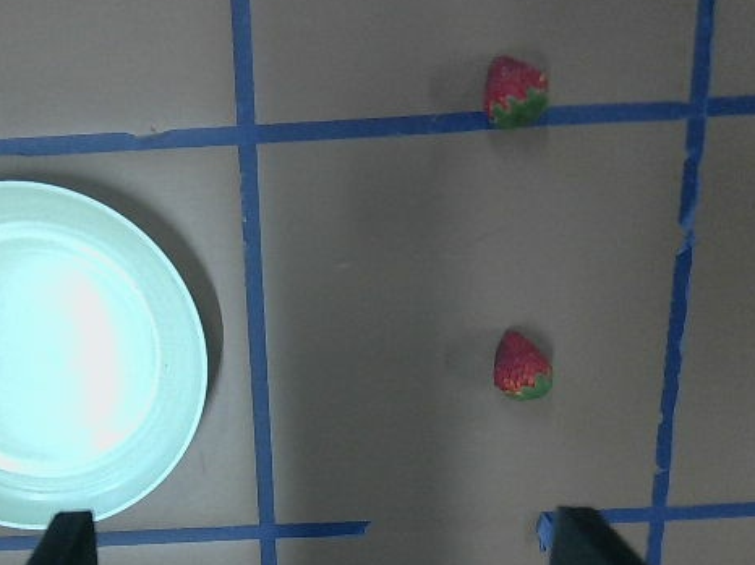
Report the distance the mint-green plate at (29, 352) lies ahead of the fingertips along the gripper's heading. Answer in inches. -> 10.7 inches
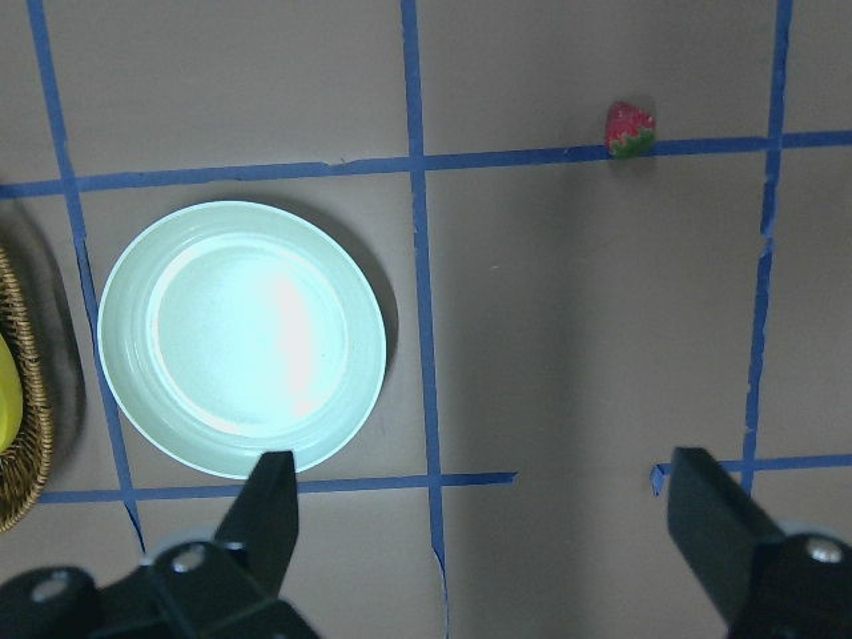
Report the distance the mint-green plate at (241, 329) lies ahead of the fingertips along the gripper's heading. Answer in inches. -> 11.1 inches
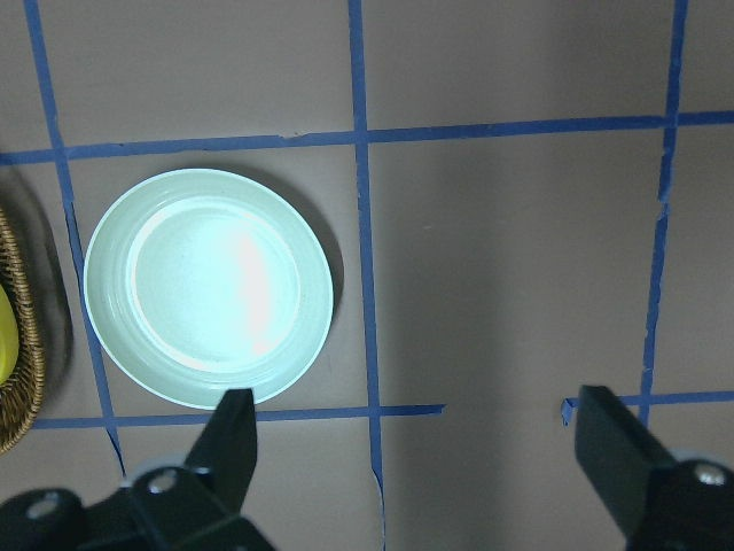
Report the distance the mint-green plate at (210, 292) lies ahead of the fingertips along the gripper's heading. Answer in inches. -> 11.1 inches
